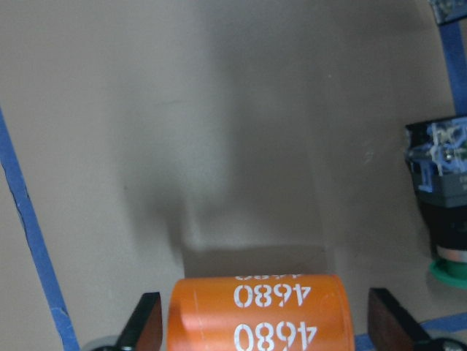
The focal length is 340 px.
Question: Could you estimate how far the labelled orange cylinder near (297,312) is from the fingertips of the gripper (m)?
Answer: 0.020 m

